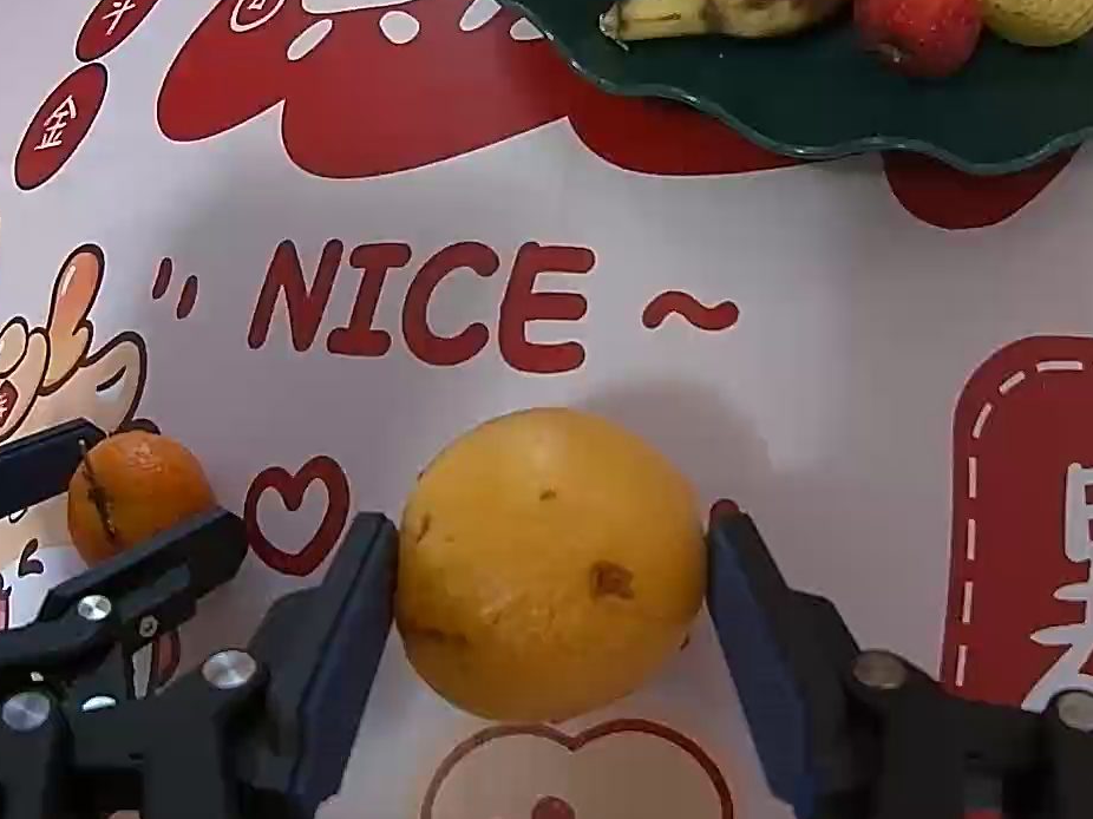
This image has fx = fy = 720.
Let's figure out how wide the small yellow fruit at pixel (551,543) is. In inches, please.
About 1.9 in, judging by the image.
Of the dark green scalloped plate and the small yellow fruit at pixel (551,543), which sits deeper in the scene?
It's the dark green scalloped plate.
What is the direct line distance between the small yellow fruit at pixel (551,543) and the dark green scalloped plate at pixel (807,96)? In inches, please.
Estimated: 4.6 in.
